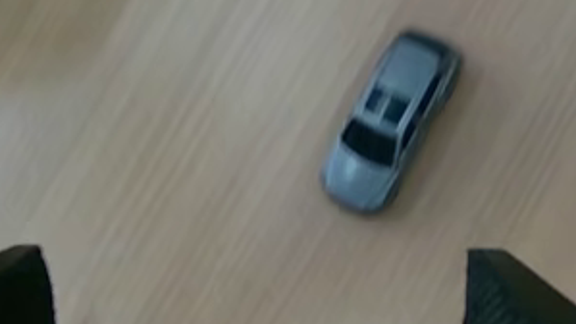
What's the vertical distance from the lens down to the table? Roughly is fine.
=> 26 centimetres
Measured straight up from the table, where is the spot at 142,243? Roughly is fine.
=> 0 centimetres
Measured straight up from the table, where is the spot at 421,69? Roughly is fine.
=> 2 centimetres
